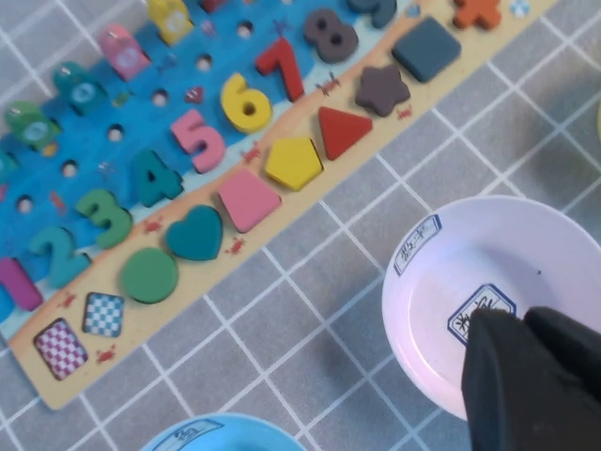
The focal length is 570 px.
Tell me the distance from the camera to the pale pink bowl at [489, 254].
33.8 centimetres
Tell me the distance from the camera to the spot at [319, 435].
33.1 centimetres
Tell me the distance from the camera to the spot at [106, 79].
41.2 centimetres
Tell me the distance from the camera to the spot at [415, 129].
37.4 centimetres
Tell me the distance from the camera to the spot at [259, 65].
38.9 centimetres
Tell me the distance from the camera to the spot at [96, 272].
37.2 centimetres
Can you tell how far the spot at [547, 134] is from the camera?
36.2 centimetres
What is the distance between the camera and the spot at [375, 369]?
33.6 centimetres
